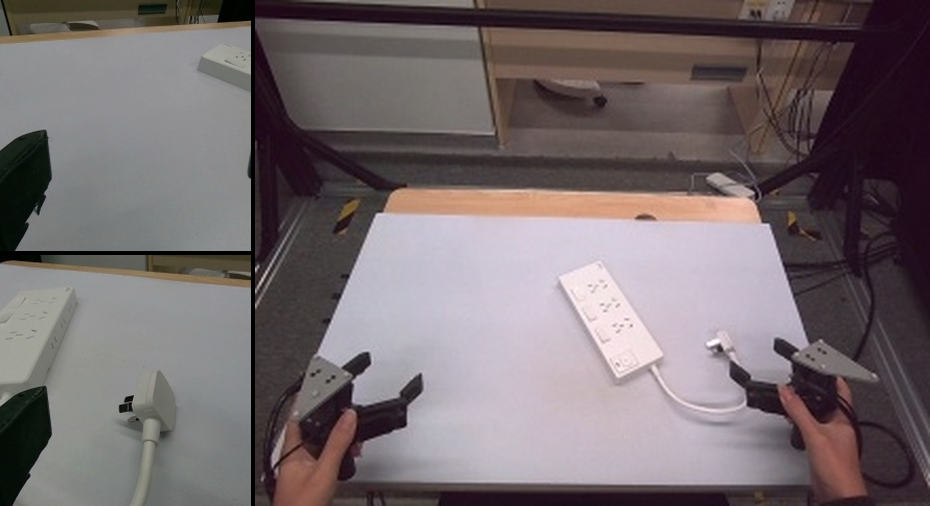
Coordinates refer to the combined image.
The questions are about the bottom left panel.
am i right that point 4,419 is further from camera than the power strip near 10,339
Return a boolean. false
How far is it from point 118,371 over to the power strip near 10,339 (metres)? 0.120 metres
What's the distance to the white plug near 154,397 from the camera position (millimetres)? 148 millimetres
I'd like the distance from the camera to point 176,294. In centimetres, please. 35.2 centimetres
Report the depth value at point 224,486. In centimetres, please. 13.4 centimetres
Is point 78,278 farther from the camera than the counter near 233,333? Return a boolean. true
